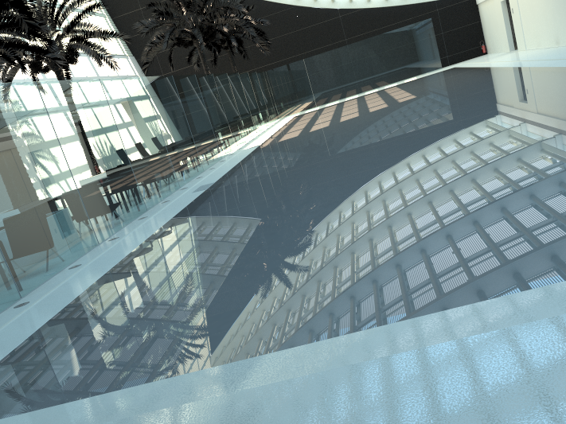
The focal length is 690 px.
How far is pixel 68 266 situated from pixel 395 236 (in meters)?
5.64

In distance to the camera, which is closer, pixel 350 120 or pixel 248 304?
pixel 248 304

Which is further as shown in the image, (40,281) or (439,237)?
(40,281)

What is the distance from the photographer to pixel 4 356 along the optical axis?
20.4ft

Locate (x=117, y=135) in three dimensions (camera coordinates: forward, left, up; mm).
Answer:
(13810, 3202, 1445)

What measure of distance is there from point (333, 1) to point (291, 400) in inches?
1509

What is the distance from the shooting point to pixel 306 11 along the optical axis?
40.4 metres

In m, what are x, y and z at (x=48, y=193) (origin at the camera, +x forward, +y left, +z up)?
(10.27, 3.41, 0.25)

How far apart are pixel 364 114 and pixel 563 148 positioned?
1565 centimetres

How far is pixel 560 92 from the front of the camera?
1299 cm

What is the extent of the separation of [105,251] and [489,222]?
6.51 metres

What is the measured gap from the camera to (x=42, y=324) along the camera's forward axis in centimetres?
705

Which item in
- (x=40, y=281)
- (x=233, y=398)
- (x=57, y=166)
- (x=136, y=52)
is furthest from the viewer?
(x=136, y=52)

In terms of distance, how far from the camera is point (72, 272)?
31.1ft

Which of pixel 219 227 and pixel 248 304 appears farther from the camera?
pixel 219 227

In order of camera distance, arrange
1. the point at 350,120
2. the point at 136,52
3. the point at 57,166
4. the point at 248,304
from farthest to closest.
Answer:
the point at 136,52, the point at 350,120, the point at 57,166, the point at 248,304

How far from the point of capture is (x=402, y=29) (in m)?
38.8

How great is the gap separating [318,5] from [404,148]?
29.5 metres

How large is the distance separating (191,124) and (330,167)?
826 cm

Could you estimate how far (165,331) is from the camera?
548 centimetres

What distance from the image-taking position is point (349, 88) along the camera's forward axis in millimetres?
39654

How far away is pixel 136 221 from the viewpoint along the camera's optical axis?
513 inches

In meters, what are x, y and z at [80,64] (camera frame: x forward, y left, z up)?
(32.90, 9.17, 6.57)
